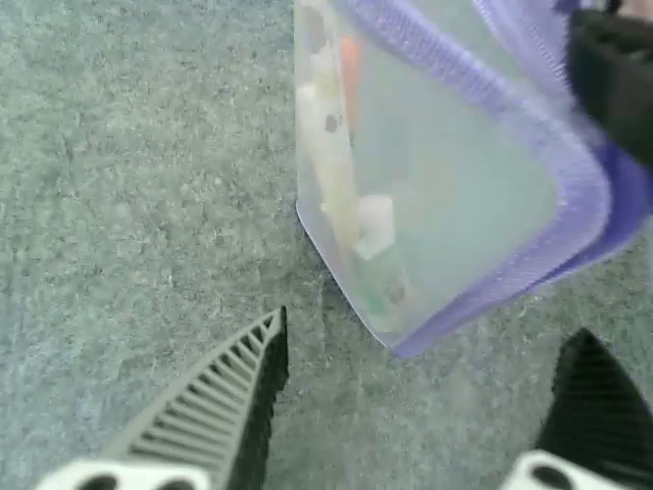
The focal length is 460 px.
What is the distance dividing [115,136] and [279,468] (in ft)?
0.75

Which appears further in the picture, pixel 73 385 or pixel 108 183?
pixel 108 183

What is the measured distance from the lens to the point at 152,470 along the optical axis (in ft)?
0.24

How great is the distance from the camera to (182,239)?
0.29m

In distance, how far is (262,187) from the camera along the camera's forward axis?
1.019 ft

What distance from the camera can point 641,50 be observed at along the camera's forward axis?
76mm

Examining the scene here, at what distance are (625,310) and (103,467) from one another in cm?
38.6

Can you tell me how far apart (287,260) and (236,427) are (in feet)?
0.72

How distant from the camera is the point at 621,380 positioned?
9.5 centimetres

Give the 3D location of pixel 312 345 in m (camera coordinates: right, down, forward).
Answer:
(-0.008, 0.064, 0.294)

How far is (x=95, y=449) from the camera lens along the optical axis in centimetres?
25.5

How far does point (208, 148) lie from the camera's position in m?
0.31

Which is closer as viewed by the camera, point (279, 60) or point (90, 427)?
point (90, 427)

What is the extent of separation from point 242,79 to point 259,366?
269 millimetres

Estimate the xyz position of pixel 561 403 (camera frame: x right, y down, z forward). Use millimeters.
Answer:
(46, 30, 89)

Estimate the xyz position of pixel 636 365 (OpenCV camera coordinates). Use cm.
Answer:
(23.3, 8.9, 34.4)

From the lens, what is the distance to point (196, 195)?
0.983 ft

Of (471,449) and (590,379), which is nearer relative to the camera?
(590,379)

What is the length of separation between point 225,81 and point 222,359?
0.26 metres

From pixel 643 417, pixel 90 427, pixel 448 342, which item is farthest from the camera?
pixel 448 342

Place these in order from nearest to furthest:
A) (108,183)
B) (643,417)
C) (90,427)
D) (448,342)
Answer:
(643,417) → (90,427) → (108,183) → (448,342)

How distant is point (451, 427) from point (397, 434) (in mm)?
38

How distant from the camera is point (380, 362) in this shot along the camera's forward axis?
0.30 meters
